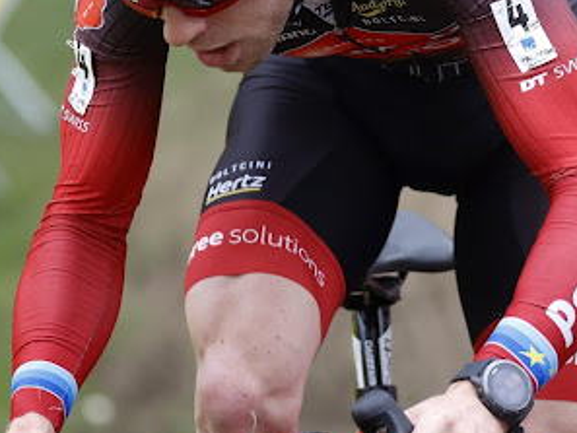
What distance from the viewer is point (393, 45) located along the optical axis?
7216mm

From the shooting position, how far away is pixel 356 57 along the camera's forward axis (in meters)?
7.56

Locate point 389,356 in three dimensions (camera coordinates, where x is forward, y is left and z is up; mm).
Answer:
(7767, -231, -319)

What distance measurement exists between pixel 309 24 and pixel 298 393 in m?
0.77

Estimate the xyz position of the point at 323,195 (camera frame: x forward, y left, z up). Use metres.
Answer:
(7.48, -0.08, 0.05)

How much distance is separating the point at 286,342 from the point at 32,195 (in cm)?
1234

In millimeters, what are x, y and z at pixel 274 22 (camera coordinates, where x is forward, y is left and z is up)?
(6323, 25, 362)

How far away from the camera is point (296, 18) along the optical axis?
7088mm

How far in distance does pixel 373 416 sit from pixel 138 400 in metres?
9.11

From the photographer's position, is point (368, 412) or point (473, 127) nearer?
point (368, 412)

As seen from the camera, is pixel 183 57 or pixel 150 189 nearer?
pixel 150 189

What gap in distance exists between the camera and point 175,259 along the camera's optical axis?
56.1 feet

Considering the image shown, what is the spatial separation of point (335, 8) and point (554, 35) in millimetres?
758

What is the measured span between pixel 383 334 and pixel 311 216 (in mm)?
491

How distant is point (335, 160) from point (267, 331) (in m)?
0.71

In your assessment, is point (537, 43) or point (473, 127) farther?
point (473, 127)

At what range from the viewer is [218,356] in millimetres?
6992

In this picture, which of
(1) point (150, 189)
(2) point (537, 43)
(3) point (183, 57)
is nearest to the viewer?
(2) point (537, 43)

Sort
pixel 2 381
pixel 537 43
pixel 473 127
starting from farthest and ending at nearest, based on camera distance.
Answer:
pixel 2 381
pixel 473 127
pixel 537 43

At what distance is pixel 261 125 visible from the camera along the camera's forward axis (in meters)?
7.73

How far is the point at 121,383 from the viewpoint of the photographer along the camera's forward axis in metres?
14.7

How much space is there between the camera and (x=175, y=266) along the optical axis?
668 inches

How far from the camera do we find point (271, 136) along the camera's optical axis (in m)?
7.65
